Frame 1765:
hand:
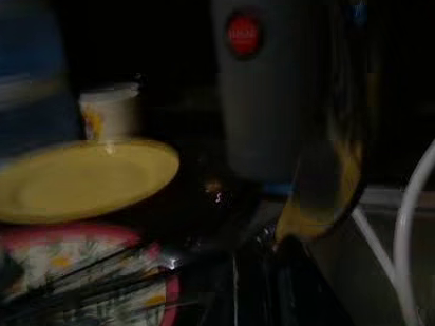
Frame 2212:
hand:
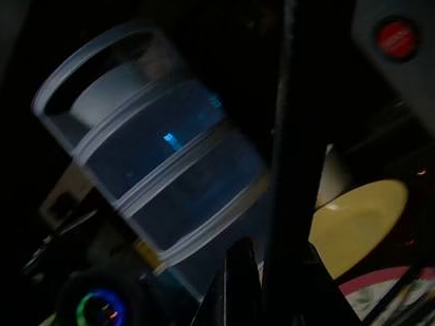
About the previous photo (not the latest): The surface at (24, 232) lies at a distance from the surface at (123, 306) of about 144 millimetres.
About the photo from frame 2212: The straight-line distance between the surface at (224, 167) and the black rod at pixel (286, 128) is 541 millimetres.
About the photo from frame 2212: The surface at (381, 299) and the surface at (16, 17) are 764 millimetres apart.
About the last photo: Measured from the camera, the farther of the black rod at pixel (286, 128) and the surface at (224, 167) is the surface at (224, 167).
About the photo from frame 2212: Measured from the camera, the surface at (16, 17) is 779 millimetres away.
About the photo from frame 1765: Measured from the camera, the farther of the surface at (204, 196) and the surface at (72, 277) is the surface at (204, 196).
